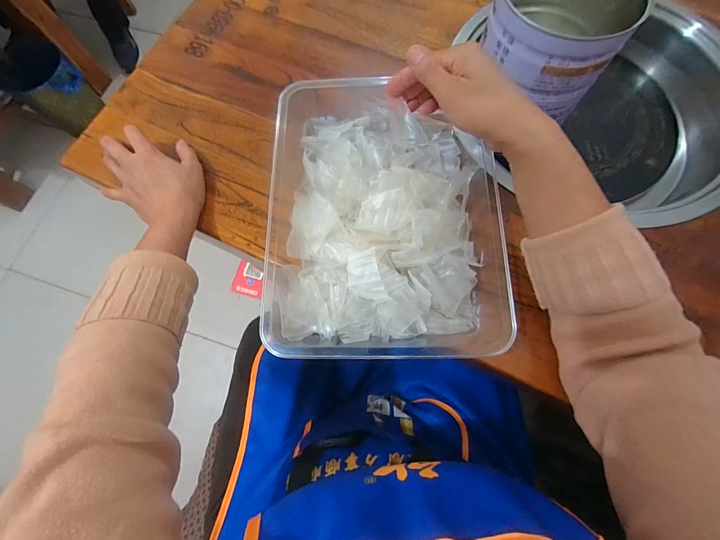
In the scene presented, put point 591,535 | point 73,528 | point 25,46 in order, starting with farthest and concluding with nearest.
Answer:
point 25,46, point 591,535, point 73,528

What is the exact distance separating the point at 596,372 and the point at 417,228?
197 mm

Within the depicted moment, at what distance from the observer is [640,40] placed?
521mm

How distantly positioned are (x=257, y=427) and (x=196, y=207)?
0.326 metres

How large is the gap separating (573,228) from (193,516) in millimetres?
697

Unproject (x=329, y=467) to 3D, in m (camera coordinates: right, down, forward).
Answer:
(-0.035, 0.232, 0.380)

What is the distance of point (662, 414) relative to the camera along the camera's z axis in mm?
218

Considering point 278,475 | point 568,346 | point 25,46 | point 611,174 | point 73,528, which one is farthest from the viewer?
point 25,46

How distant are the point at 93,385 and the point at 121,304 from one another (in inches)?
2.71

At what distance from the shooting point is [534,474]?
0.463 m

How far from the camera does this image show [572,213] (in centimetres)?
25.8

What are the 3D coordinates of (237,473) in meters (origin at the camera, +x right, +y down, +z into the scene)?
(-0.165, 0.274, 0.433)

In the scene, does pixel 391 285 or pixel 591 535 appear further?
pixel 391 285

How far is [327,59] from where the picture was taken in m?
0.451

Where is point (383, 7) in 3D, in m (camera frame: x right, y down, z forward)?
(0.035, -0.390, 0.480)

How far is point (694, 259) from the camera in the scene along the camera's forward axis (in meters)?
0.355

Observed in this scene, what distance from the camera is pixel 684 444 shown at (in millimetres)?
201

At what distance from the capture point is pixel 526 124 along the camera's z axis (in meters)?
0.245

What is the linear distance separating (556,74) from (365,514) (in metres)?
0.427

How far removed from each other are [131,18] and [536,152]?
2.200 meters

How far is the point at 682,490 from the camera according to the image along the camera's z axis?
0.616ft

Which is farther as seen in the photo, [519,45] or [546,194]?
[519,45]

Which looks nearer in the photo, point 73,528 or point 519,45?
point 73,528
